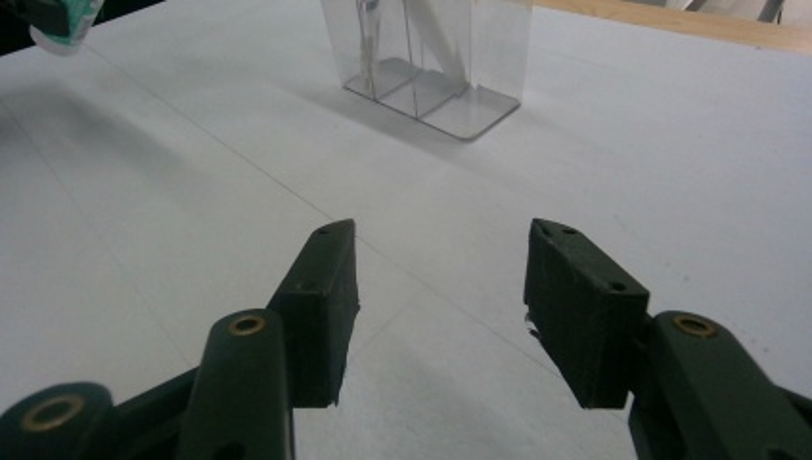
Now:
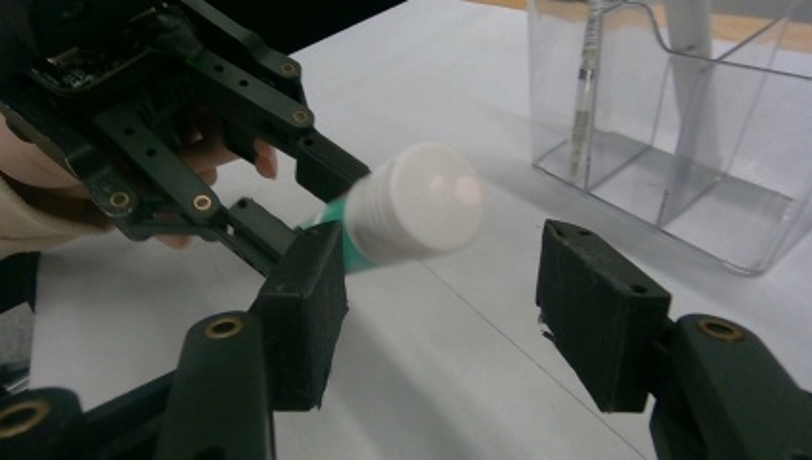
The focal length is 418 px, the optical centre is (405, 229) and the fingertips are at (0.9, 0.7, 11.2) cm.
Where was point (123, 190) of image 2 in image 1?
out of view
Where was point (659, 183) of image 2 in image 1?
[425, 93]
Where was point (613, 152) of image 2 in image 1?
[396, 74]
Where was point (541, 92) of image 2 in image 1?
[337, 26]
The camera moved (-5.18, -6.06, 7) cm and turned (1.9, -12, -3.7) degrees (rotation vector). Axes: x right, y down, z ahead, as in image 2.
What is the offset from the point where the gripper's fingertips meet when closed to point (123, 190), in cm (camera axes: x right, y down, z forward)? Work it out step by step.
Match in image 1: out of view, so can't triangulate
Depth ≈ 12.1 cm
Right of the camera = (x - centre x) * depth / focal length = (123 - 405) * 12.1 / 418 = -8.2 cm
Down from the camera = (y - centre y) * depth / focal length = (190 - 229) * 12.1 / 418 = -1.1 cm
From the fingertips = (right, down, depth) - fingertips = (-8.2, -1.1, 12.1) - (0.9, 0.7, 11.2) = (-9.1, -1.8, 0.9) cm
If I closed now, would that point be between the fingertips? no
